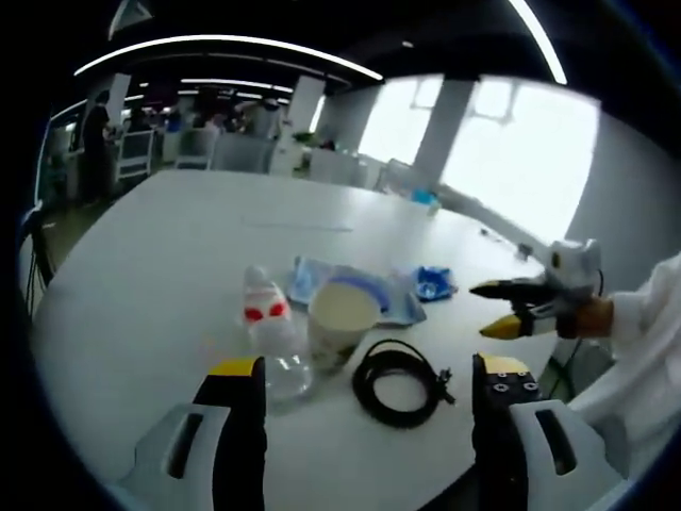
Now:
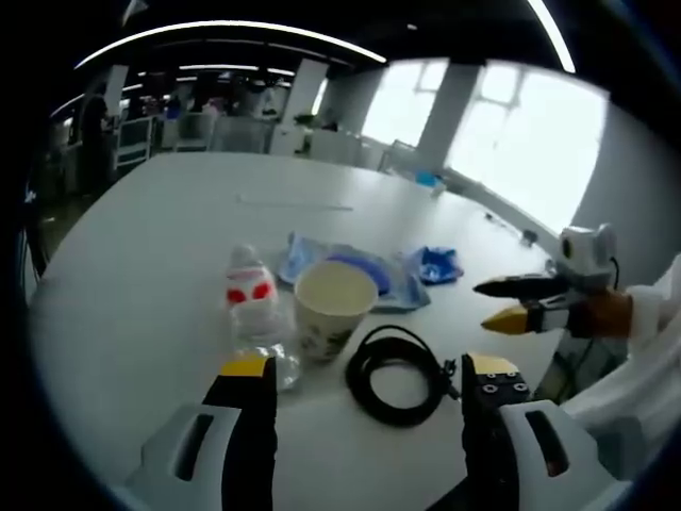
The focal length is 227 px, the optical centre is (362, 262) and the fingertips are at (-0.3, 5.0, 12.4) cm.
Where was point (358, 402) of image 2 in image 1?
[363, 406]
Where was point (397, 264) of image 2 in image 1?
[395, 283]
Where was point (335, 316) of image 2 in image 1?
[343, 331]
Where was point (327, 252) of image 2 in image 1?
[330, 273]
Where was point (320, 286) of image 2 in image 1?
[330, 305]
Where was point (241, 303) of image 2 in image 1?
[258, 321]
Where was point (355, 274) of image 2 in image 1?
[359, 293]
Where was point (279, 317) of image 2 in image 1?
[292, 332]
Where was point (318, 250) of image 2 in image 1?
[323, 271]
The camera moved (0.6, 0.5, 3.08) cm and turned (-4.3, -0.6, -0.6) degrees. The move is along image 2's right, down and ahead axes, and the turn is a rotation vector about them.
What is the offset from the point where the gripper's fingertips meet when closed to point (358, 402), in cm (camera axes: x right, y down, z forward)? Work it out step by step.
Match in image 1: (363, 406)
Lens distortion: too large to triangulate
Depth by eye ≈ 18.3 cm
Right of the camera ≈ -0.4 cm
Down from the camera ≈ 13.0 cm
Offset = (right, down, depth) - fingertips = (-0.4, 13.0, 18.3) - (-0.3, 5.0, 12.4) = (-0.1, 8.0, 5.9) cm
Between the fingers? no
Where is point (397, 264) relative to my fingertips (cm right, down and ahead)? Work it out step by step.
Match in image 1: (395, 283)
Lens distortion: small
Corrected for the turn = (395, 283) rotated by (4.3, 0.6, 0.6) degrees = (397, 266)
Shift in y = 266 - 264 = 2 px, too small to triangulate
Depth by eye ≈ 37.9 cm
Right of the camera = (x - centre x) · depth / focal length = (397 - 362) · 37.9 / 227 = 5.8 cm
Down from the camera = (y - centre y) · depth / focal length = (264 - 262) · 37.9 / 227 = 0.3 cm
Offset = (right, down, depth) - fingertips = (5.8, 0.3, 37.9) - (-0.3, 5.0, 12.4) = (6.1, -4.7, 25.5) cm
Between the fingers? no
